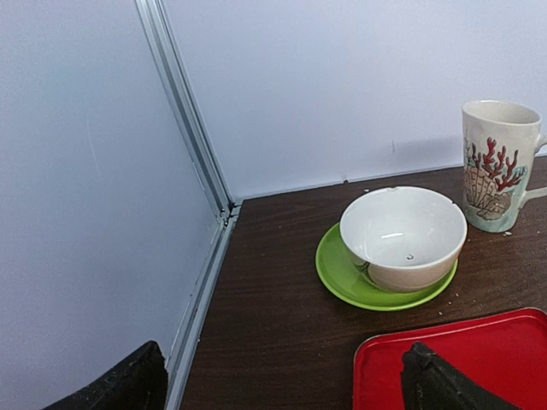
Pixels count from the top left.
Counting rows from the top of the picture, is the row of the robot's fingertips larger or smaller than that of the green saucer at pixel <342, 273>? The row number is larger for the robot's fingertips.
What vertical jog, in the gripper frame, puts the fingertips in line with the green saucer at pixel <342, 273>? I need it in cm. Move the gripper 9 centimetres down.
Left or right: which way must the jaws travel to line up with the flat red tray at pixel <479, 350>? The flat red tray at pixel <479, 350>? right.
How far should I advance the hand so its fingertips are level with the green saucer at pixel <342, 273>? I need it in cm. 17 centimetres in the pointing direction.
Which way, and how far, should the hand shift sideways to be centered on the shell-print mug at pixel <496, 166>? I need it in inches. 9 inches right or so.
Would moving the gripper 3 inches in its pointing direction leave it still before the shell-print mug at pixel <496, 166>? yes
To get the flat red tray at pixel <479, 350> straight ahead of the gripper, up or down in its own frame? You'd move down.
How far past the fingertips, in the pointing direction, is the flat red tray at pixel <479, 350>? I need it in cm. Estimated 6 centimetres.
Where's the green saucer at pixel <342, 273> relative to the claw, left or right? Going by the photo, right.
